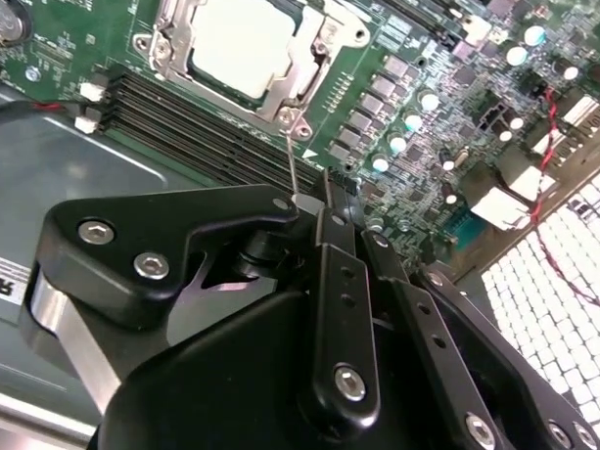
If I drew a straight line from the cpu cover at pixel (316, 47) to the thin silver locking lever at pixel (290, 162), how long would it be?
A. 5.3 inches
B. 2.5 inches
B. 2.5 inches
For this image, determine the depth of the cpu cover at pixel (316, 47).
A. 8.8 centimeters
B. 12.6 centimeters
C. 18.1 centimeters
C. 18.1 centimeters
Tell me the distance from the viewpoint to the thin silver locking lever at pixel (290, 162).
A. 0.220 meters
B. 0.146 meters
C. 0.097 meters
A. 0.220 meters
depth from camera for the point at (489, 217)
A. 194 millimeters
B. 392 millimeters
A. 194 millimeters
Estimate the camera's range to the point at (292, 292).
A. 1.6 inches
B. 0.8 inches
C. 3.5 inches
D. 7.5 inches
C. 3.5 inches
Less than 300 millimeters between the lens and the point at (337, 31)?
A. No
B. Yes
B. Yes
